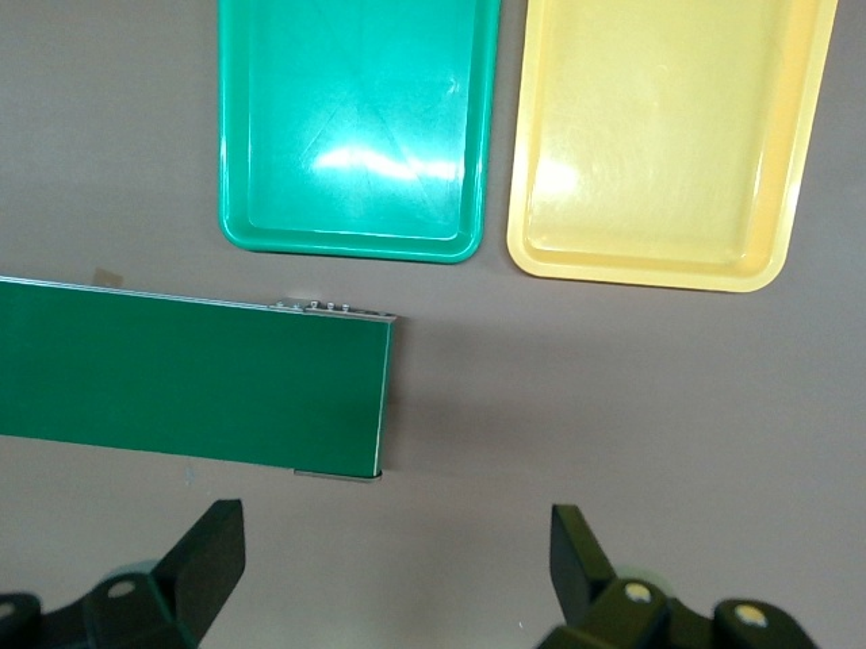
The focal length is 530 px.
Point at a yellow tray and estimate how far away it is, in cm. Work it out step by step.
Pixel: (666, 115)
Edge pixels: (519, 123), (806, 149)
Size in the image = √((806 − 519)² + (149 − 123)²) = 288 px
Real size ≈ 26.4 cm
Depth = focal length × real size ÷ size in the image = 530 × 26.4 ÷ 288 = 48.6 cm
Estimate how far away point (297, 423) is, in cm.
48.3
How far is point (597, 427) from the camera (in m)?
0.550
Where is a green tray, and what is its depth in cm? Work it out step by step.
Pixel: (356, 102)
Edge pixels: (219, 131), (489, 131)
Size in the image = 489 − 219 = 270 px
Real size ≈ 25.1 cm
Depth = focal length × real size ÷ size in the image = 530 × 25.1 ÷ 270 = 49.3 cm
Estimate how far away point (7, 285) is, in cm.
46.6
